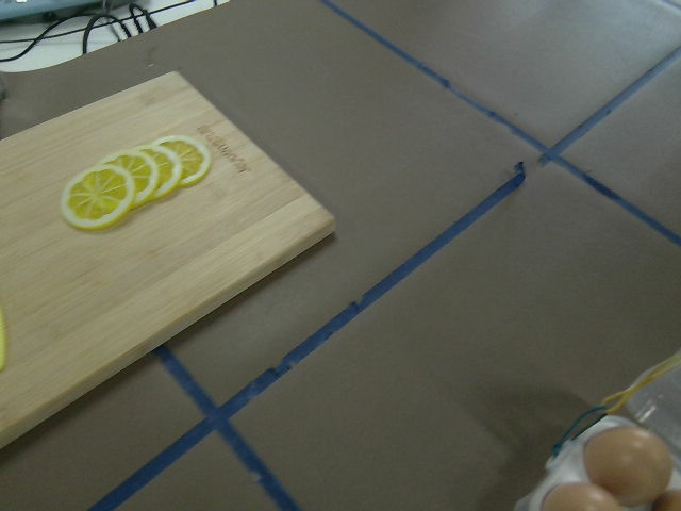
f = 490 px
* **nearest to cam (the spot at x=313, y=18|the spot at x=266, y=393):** the spot at x=266, y=393
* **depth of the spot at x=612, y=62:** 59 centimetres
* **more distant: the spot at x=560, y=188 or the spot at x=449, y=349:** the spot at x=560, y=188
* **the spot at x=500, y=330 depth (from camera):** 38 centimetres
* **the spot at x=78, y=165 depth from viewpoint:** 41 centimetres
